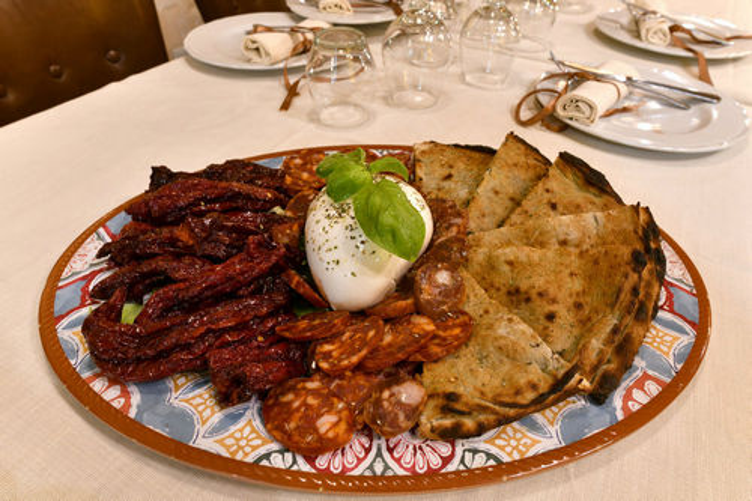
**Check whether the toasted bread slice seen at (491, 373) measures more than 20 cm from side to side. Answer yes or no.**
no

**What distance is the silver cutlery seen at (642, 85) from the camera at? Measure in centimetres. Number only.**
87.5

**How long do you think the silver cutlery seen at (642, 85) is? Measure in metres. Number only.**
0.221

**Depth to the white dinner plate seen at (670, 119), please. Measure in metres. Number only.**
0.831

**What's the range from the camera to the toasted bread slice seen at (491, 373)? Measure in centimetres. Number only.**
46.6

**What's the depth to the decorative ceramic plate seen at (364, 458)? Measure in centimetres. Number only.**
43.0

